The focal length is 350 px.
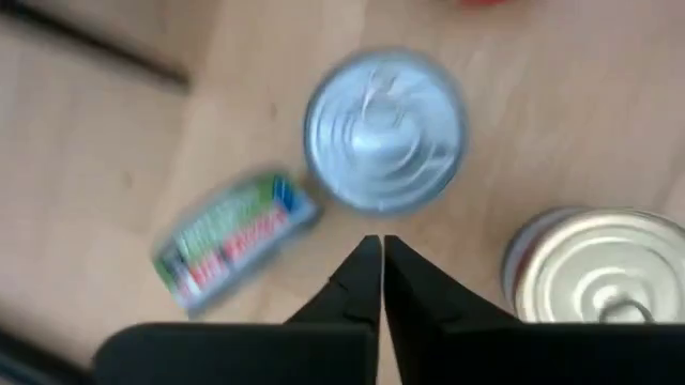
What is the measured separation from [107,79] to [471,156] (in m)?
0.252

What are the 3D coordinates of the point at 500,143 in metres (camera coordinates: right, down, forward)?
(0.092, -0.031, 0.205)

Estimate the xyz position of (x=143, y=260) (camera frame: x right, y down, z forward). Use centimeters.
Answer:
(-14.4, 4.6, 24.7)

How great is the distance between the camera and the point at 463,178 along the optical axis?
209 mm

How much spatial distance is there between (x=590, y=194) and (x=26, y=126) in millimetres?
386

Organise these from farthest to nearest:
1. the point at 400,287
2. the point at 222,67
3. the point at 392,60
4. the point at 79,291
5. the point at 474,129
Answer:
the point at 79,291, the point at 222,67, the point at 474,129, the point at 392,60, the point at 400,287

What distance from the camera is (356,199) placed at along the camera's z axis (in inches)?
7.37

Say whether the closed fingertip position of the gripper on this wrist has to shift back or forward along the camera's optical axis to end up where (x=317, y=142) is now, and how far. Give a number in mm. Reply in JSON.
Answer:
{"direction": "forward", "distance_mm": 79}

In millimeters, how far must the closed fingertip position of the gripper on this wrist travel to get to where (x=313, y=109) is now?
106

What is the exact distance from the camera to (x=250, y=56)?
22.5 centimetres

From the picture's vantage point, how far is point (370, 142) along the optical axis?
18.5 centimetres

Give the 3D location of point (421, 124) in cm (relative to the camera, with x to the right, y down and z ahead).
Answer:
(4.0, -3.8, 18.2)

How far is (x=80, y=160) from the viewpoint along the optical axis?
249 millimetres

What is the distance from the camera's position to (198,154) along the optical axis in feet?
0.770

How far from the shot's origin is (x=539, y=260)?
0.165 metres

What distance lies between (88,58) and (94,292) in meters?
0.170

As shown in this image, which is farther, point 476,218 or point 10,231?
point 10,231

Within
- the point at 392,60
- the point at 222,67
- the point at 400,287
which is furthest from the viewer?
the point at 222,67

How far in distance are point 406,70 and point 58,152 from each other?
25.5 centimetres

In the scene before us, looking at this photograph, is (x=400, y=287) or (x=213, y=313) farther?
(x=213, y=313)

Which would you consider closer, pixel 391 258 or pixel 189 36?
pixel 391 258

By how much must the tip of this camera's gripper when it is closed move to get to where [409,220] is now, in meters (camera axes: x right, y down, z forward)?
(0.030, -0.004, 0.106)

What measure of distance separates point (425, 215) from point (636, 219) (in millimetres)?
102

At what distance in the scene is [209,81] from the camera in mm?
230

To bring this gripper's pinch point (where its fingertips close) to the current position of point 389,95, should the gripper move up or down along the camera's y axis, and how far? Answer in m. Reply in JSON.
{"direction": "up", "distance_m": 0.072}

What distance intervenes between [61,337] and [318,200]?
0.752 feet

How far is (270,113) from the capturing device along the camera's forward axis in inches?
8.86
